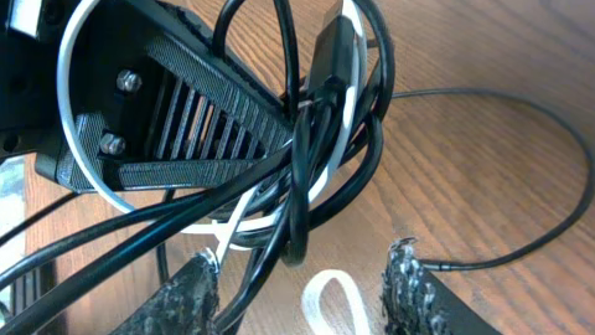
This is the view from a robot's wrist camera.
Question: What distance is the surface at (67, 44) from the camera at, in centimetres?
Answer: 10.5 cm

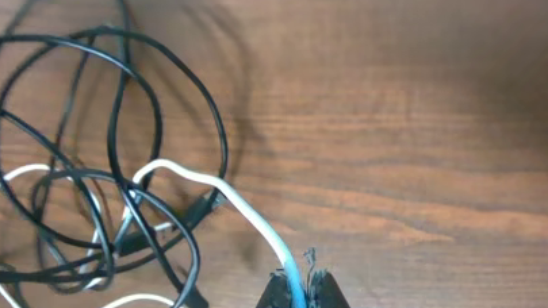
Question: What distance is the surface at (89, 181) from the camera at, in centimetres?
Answer: 38.1 cm

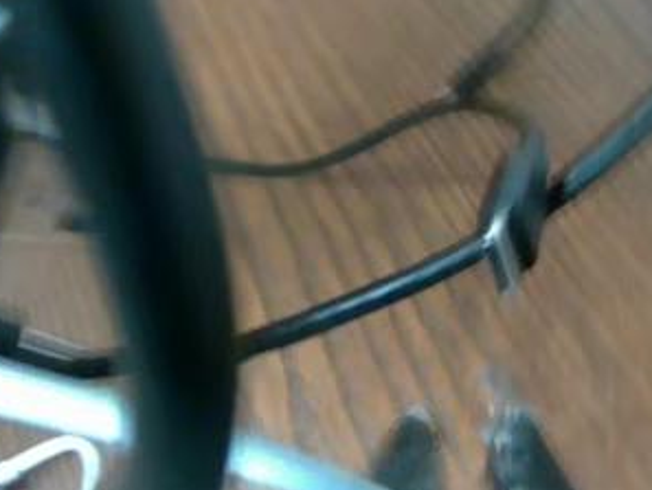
Question: What distance is the surface at (312, 216) from the camera at, in centimetres?
Answer: 27.2 cm

